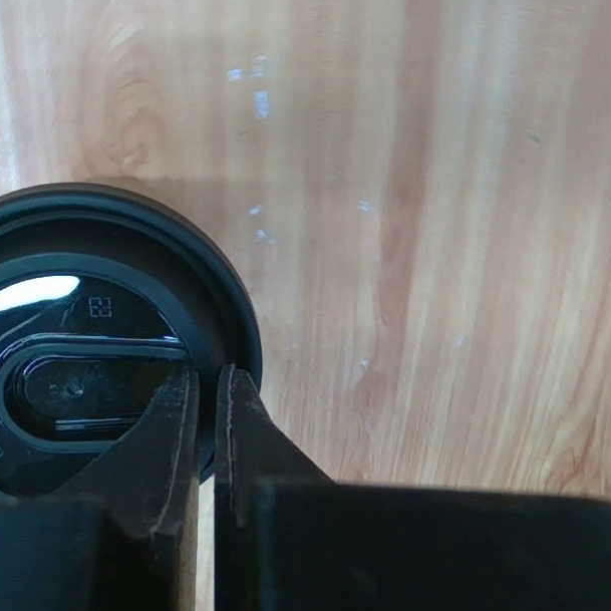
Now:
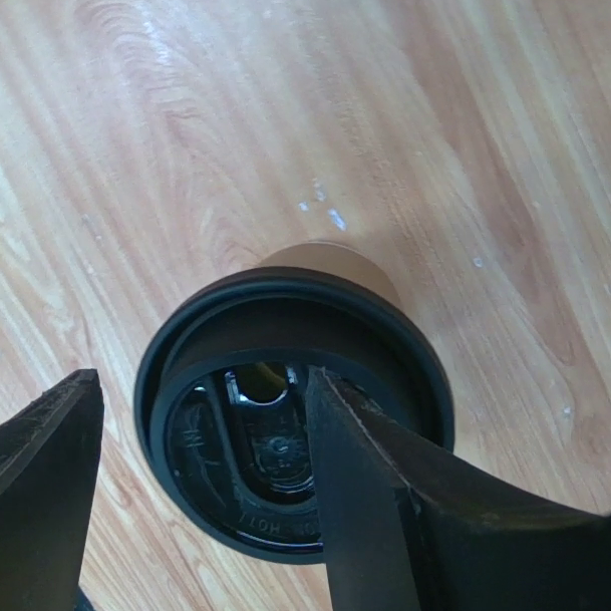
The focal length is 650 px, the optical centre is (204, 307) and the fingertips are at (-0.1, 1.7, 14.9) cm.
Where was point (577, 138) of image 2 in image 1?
[495, 130]
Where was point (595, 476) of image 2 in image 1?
[356, 422]
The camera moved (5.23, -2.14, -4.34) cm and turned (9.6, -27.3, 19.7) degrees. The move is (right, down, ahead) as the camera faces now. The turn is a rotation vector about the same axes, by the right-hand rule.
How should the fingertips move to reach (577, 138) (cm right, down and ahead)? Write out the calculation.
Match in image 1: (495, 130)
Lens distortion: small
Corrected for the turn = (495, 130) rotated by (-9.6, 27.3, -19.7) degrees = (869, 16)
Disparity in x = 869 - 577 = 292 px
Pixels from centre = 869 - 204 = 665 px
Depth = (focal length × move right - pixels from centre × move ahead) / disparity = (650 × 5.23 - 665 × (-4.34)) / 292 = (3399.5 - (-2886.1)) / 292 = 6285.6 / 292 = 21.5 cm
Right of the camera ≈ 12.5 cm
Down from the camera ≈ -5.6 cm
Offset = (right, down, depth) - fingertips = (12.5, -5.6, 21.5) - (-0.1, 1.7, 14.9) = (12.6, -7.3, 6.6) cm
Between the fingers? no
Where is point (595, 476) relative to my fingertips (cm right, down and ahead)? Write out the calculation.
Match in image 1: (356, 422)
Lens distortion: small
Corrected for the turn = (356, 422) rotated by (-9.6, 27.3, -19.7) degrees = (840, 446)
Disparity in x = 840 - 595 = 245 px
Pixels from centre = 840 - 204 = 636 px
Depth = (focal length × move right - pixels from centre × move ahead) / disparity = (650 × 5.23 - 636 × (-4.34)) / 245 = (3399.5 - (-2760.24)) / 245 = 6159.74 / 245 = 25.1 cm
Right of the camera ≈ 15.3 cm
Down from the camera ≈ 6.6 cm
Offset = (right, down, depth) - fingertips = (15.3, 6.6, 25.1) - (-0.1, 1.7, 14.9) = (15.4, 4.9, 10.2) cm
Between the fingers? no
